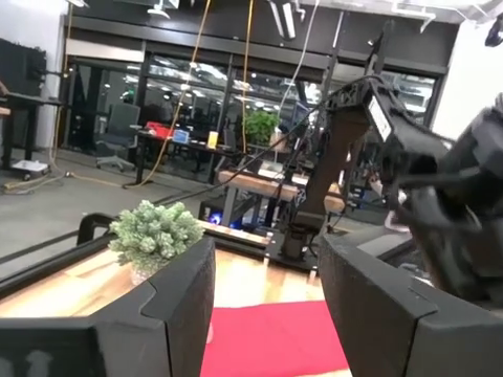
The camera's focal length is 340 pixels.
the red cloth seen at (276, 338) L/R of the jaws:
Right.
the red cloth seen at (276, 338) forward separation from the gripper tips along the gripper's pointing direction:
286 millimeters.
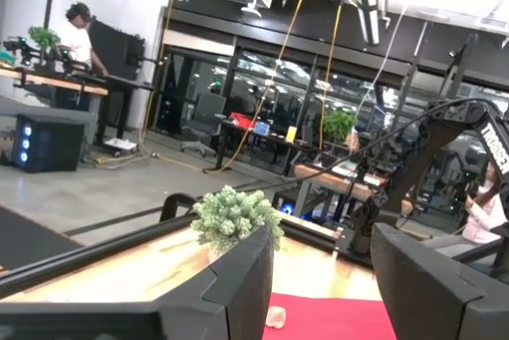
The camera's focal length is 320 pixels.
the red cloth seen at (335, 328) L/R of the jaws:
Right.
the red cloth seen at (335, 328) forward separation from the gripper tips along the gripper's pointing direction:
280 millimeters.
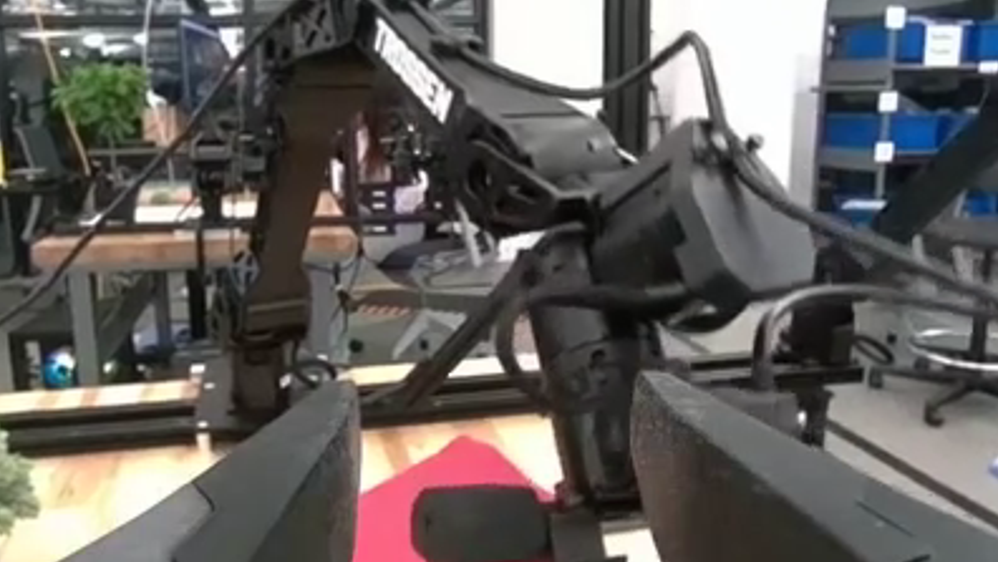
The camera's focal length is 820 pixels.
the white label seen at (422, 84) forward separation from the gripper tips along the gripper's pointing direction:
382 millimeters.
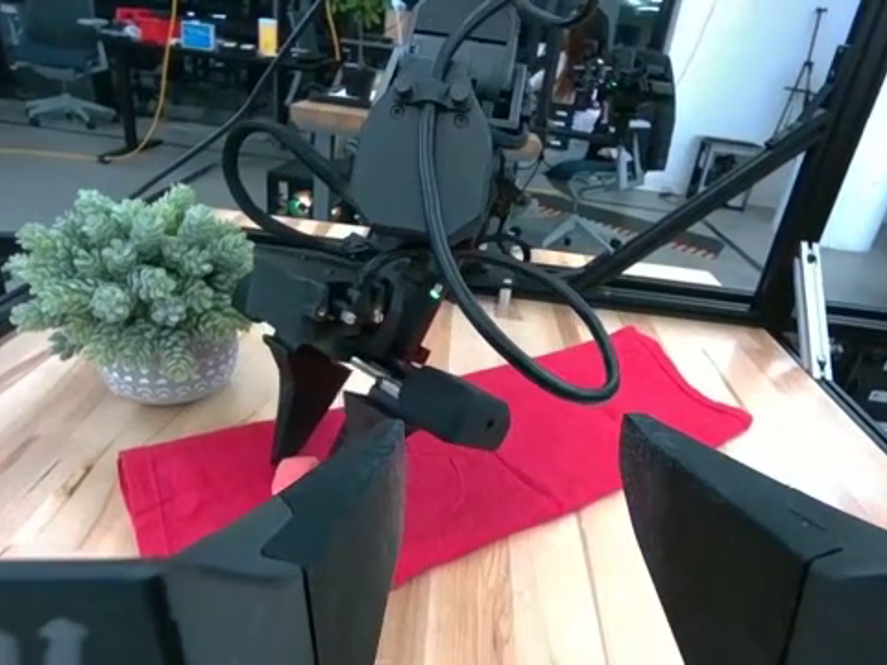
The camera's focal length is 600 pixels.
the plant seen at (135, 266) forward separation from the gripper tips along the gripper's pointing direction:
258 millimeters.
